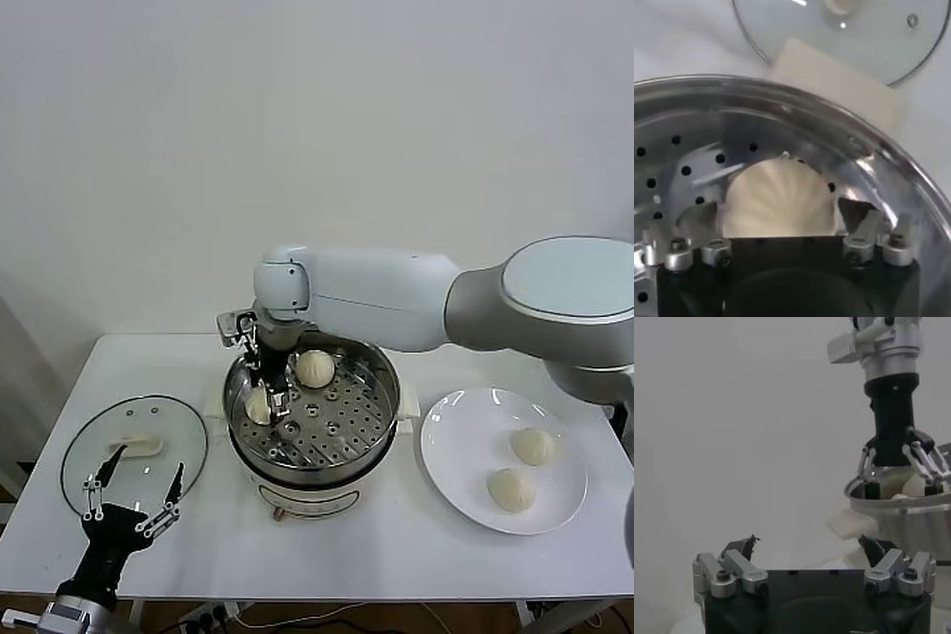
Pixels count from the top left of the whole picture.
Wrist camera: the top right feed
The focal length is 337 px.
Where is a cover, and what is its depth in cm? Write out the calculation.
Position in the image: (838, 2)
Opposite edges: (737, 13), (949, 13)
Size in pixels = 949 - 737 = 212 px
Real size ~ 27.5 cm
Depth = focal length * real size / size in pixels = 337 * 27.5 / 212 = 43.7 cm
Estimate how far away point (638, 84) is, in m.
0.195
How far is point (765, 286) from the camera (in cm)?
12.9
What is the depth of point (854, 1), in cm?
41.7
